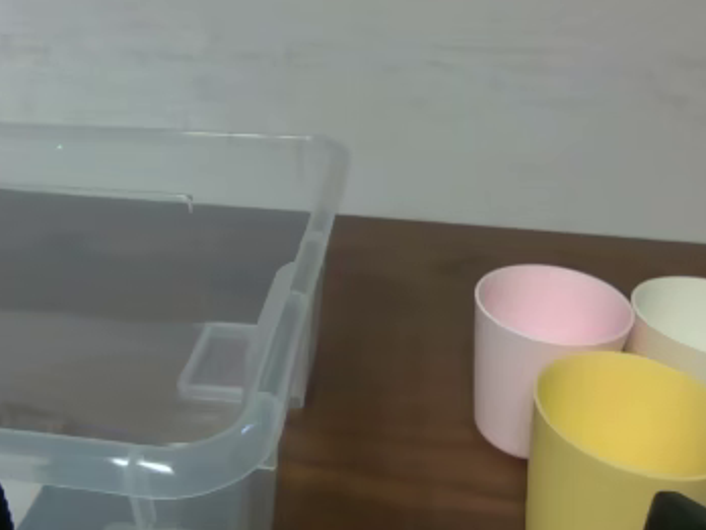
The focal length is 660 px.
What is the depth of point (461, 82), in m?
0.523
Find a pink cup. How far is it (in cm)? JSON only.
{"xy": [554, 313], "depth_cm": 35.2}
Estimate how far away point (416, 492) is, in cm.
32.6
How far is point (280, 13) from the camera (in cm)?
51.9
